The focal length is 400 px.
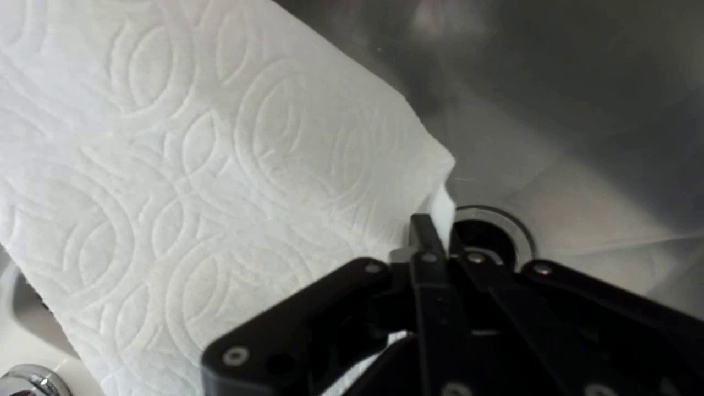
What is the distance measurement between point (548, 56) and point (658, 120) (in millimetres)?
96

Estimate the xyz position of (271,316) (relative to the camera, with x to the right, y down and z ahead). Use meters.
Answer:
(-0.020, 0.028, 0.098)

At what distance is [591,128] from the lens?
0.31 metres

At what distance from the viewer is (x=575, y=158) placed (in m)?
0.32

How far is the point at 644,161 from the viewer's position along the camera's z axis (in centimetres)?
31.3

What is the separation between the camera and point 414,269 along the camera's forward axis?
4.74 inches

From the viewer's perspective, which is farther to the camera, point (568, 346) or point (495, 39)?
point (495, 39)

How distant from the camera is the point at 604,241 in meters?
0.34

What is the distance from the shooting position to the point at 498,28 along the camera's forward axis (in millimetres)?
297

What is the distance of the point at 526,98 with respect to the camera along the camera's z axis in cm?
31.0

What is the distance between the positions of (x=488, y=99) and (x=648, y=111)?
0.12 meters

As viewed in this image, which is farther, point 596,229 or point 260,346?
point 596,229

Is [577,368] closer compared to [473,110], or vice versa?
[577,368]

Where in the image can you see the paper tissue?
(192, 165)

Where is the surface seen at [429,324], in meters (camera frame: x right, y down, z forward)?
(0.016, 0.028, 0.089)

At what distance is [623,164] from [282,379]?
1.074 ft

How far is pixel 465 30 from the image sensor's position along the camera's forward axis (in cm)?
30.1

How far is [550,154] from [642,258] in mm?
122
